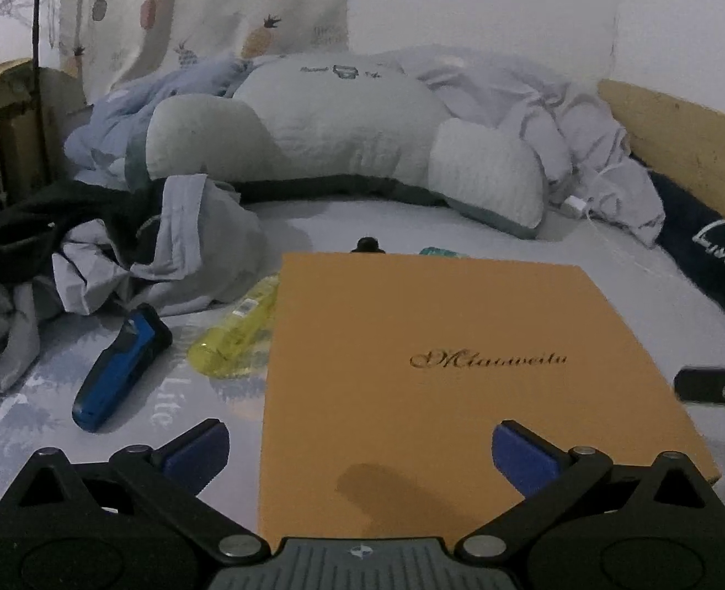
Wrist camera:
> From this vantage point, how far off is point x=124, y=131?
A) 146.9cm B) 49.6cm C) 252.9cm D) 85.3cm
D
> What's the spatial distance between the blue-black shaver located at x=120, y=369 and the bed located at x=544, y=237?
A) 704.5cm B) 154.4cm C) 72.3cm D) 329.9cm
C
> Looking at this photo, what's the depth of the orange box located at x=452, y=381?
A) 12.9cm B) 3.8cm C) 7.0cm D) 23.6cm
D
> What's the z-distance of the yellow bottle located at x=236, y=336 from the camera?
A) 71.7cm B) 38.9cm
B
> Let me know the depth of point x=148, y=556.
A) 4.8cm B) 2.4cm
A
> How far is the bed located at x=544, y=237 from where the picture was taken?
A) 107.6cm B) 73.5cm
B
